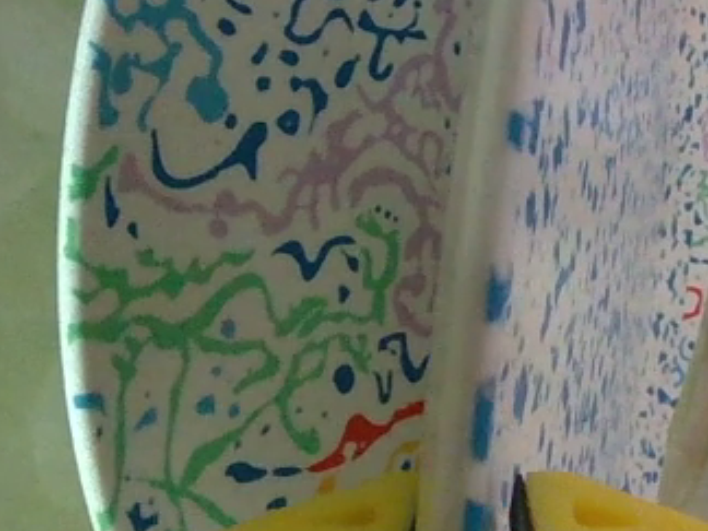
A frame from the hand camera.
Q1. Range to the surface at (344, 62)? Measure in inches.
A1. about 5.3 inches

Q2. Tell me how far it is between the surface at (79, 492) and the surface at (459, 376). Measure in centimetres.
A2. about 7.3 centimetres

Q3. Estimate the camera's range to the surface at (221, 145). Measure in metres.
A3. about 0.116 metres

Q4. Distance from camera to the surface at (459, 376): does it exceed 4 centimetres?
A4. yes

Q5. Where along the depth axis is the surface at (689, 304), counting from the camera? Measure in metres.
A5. about 0.261 metres

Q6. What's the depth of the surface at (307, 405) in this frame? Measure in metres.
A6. about 0.143 metres

